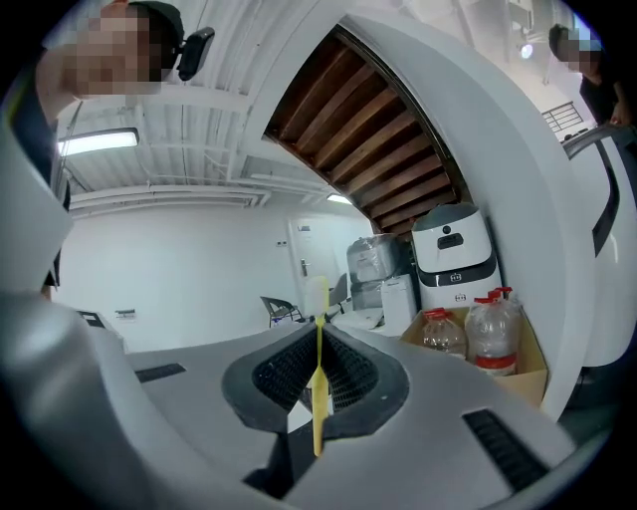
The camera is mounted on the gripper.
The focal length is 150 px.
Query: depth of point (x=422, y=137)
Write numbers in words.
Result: One hundred seven centimetres
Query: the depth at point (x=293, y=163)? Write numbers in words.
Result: One hundred eighty-eight centimetres
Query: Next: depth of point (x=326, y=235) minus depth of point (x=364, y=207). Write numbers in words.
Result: One hundred thirty-six centimetres
